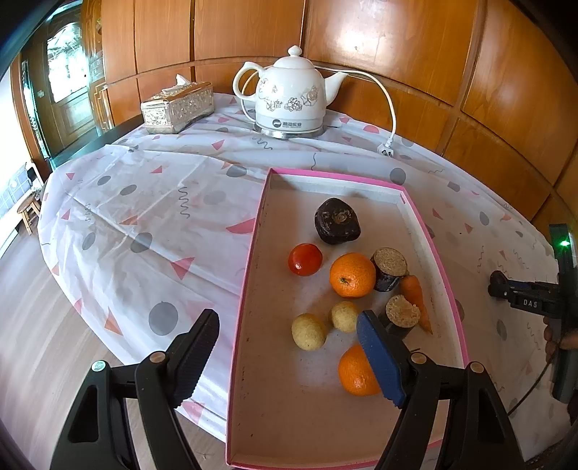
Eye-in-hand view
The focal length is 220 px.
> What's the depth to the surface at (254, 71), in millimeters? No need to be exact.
approx. 427 mm
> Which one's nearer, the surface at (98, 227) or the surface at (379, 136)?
the surface at (98, 227)
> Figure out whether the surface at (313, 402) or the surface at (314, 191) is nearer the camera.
the surface at (313, 402)
